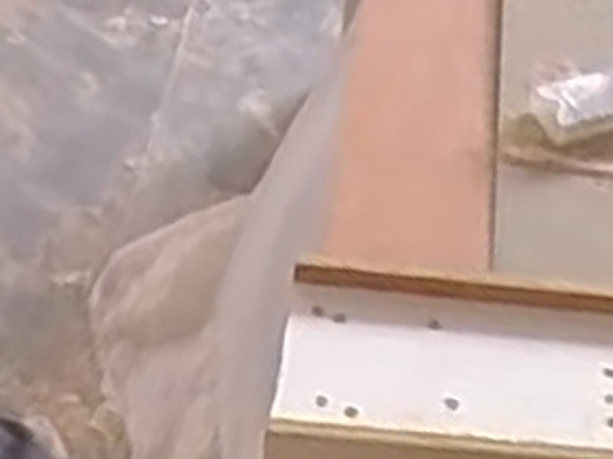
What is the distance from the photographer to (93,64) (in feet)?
6.621

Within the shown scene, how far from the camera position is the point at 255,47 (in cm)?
203.6

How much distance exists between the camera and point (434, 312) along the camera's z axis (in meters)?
0.691

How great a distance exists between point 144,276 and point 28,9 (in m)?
0.549

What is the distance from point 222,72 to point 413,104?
1187mm

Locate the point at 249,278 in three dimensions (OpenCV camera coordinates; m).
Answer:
(-0.063, 0.058, 1.655)

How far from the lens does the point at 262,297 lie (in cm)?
164.0

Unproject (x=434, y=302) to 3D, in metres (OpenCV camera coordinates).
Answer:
(0.063, 0.036, 0.691)

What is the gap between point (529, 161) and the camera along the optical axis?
79.3 cm

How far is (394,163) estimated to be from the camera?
81.0 centimetres

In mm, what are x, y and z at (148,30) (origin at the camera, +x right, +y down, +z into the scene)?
(-218, -282, 2057)

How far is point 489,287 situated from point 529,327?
0.093ft

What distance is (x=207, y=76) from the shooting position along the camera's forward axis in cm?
197.8

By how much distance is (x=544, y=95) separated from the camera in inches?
31.77

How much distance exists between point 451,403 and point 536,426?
0.041 m

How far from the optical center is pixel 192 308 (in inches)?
66.38

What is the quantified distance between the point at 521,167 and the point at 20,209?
3.623 ft
